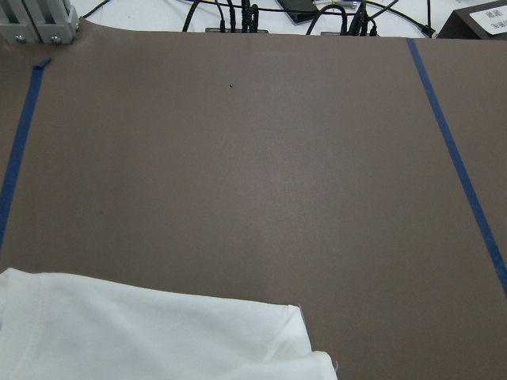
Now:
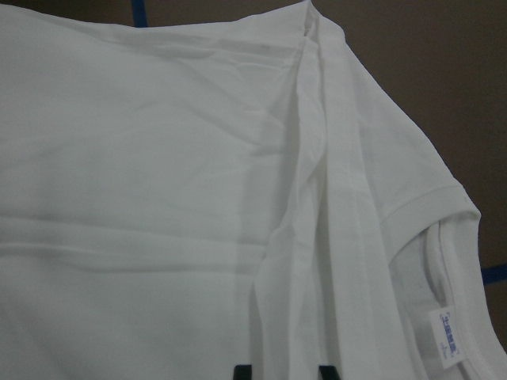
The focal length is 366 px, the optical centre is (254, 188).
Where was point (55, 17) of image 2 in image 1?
out of view
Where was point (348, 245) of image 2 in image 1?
out of view
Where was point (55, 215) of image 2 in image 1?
out of view
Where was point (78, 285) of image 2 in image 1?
out of view
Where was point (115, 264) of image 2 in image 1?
out of view
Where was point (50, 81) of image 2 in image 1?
out of view
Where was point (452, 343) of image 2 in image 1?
out of view
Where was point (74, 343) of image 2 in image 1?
out of view
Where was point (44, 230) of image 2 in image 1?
out of view
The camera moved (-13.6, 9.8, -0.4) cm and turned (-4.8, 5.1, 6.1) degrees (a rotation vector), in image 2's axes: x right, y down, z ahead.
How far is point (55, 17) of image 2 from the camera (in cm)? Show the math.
In image 1: out of view, so can't triangulate
Depth by eye ≈ 28.1 cm
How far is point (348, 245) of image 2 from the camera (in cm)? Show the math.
In image 1: out of view, so can't triangulate
Depth by eye ≈ 23.6 cm
